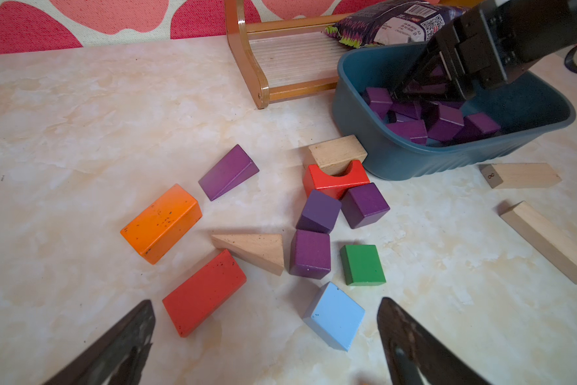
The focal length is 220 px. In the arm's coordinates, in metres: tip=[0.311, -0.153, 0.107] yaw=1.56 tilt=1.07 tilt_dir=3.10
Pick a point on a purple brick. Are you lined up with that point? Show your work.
Purple brick: at (235, 168)
Going straight down, the gripper lands at: (256, 324)
Offset right in the picture ≈ -0.024 m
Offset up in the picture ≈ 0.131 m
Picture right, in the arm's axes = (cos(yaw), sin(yaw)) = (cos(1.56), sin(1.56)) = (0.011, 1.000)
Picture up, in the arm's axes = (-sin(yaw), cos(yaw)) = (-1.000, 0.011)
Move = offset right × picture right + offset up × picture up = -0.024 × (0.011, 1.000) + 0.131 × (-1.000, 0.011) = (-0.131, -0.023) m
Goal = tip + move = (0.311, -0.153) + (-0.131, -0.023) = (0.180, -0.176) m
Length of the move = √((-0.131)² + (-0.023)²) = 0.133 m
Lined up (within 0.02 m)? 0.133 ≥ 0.02, so no
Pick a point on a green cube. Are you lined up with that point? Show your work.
Green cube: at (360, 257)
Going straight down, the gripper lands at: (256, 324)
Offset right in the picture ≈ 0.090 m
Offset up in the picture ≈ 0.048 m
Picture right, in the arm's axes = (cos(yaw), sin(yaw)) = (cos(1.56), sin(1.56)) = (0.011, 1.000)
Picture up, in the arm's axes = (-sin(yaw), cos(yaw)) = (-1.000, 0.011)
Move = offset right × picture right + offset up × picture up = 0.090 × (0.011, 1.000) + 0.048 × (-1.000, 0.011) = (-0.047, 0.091) m
Goal = tip + move = (0.311, -0.153) + (-0.047, 0.091) = (0.264, -0.062) m
Length of the move = √((-0.047)² + 0.091²) = 0.102 m
Lined up (within 0.02 m)? 0.102 ≥ 0.02, so no
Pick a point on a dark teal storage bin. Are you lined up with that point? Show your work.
Dark teal storage bin: at (522, 107)
Going straight down, the gripper lands at: (256, 324)
Offset right in the picture ≈ 0.329 m
Offset up in the picture ≈ 0.217 m
Picture right, in the arm's axes = (cos(yaw), sin(yaw)) = (cos(1.56), sin(1.56)) = (0.011, 1.000)
Picture up, in the arm's axes = (-sin(yaw), cos(yaw)) = (-1.000, 0.011)
Move = offset right × picture right + offset up × picture up = 0.329 × (0.011, 1.000) + 0.217 × (-1.000, 0.011) = (-0.213, 0.331) m
Goal = tip + move = (0.311, -0.153) + (-0.213, 0.331) = (0.098, 0.178) m
Length of the move = √((-0.213)² + 0.331²) = 0.394 m
Lined up (within 0.02 m)? 0.394 ≥ 0.02, so no
